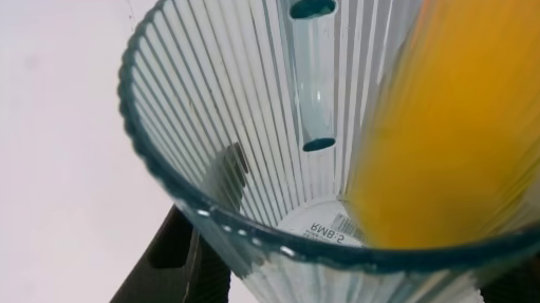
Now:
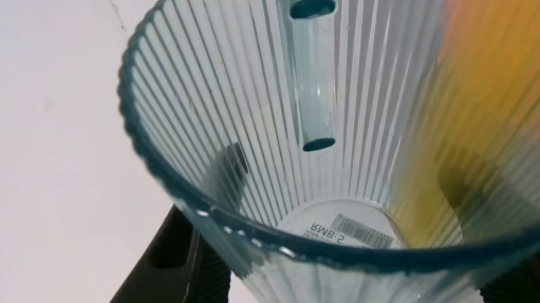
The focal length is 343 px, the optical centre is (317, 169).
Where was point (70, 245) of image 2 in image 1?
[29, 211]
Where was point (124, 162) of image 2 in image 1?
[103, 133]
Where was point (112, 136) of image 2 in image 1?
[95, 105]
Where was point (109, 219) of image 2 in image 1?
[77, 189]
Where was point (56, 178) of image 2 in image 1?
[26, 139]
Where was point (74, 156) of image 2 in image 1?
[50, 119]
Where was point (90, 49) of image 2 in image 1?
[87, 13]
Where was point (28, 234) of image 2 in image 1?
out of view
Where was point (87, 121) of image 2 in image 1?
[71, 86]
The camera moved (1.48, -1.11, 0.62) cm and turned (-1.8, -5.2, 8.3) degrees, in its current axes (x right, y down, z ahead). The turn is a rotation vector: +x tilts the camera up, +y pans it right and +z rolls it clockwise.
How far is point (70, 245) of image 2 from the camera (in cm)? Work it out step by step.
Match in image 1: (29, 211)
Lens distortion: small
With the camera's turn undone = (29, 211) rotated by (1.8, 5.2, -8.3) degrees = (87, 234)
Disparity in x = 87 − 70 = 17 px
Pixels from centre = 87 − 317 = -230 px
Depth = (focal length × move right − pixels from centre × move ahead) / disparity = (343 × 1.48 − (-230) × 0.62) / 17 = (507.64 − (-142.6)) / 17 = 650.24 / 17 = 38.2 cm
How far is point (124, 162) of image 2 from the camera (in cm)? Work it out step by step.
Match in image 1: (103, 133)
Lens distortion: small
With the camera's turn undone = (103, 133) rotated by (1.8, 5.2, -8.3) degrees = (140, 152)
Disparity in x = 140 − 124 = 16 px
Pixels from centre = 140 − 317 = -177 px
Depth = (focal length × move right − pixels from centre × move ahead) / disparity = (343 × 1.48 − (-177) × 0.62) / 16 = (507.64 − (-109.74)) / 16 = 617.38 / 16 = 38.6 cm
